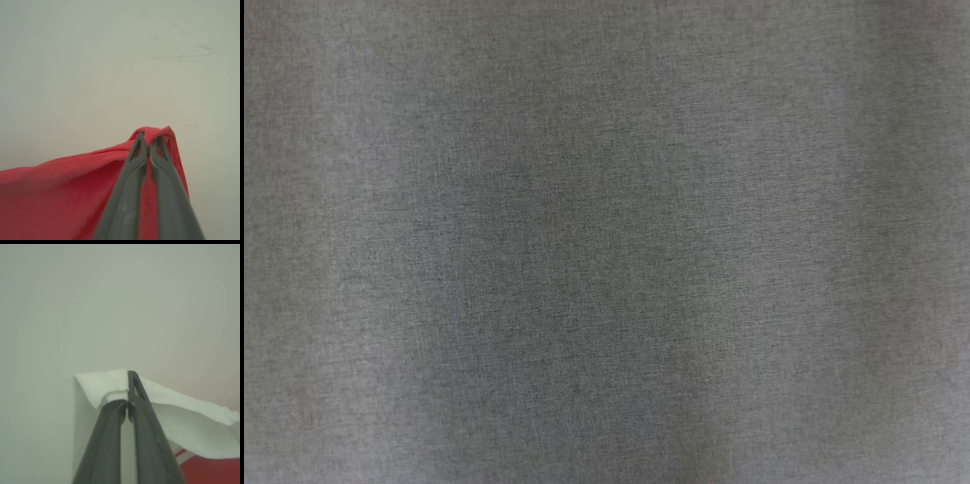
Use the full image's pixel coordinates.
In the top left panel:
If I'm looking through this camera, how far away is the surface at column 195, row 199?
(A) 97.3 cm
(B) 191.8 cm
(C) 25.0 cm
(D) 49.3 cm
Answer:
C
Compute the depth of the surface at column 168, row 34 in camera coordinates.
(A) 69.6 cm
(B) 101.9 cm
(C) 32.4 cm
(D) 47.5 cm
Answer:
C
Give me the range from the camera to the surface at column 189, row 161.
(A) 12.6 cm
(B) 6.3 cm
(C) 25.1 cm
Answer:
C
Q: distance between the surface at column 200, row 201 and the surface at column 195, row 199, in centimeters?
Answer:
1.0 cm
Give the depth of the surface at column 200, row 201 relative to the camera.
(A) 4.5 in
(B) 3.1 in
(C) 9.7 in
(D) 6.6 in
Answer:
C
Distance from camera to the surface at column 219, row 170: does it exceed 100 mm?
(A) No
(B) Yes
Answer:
B
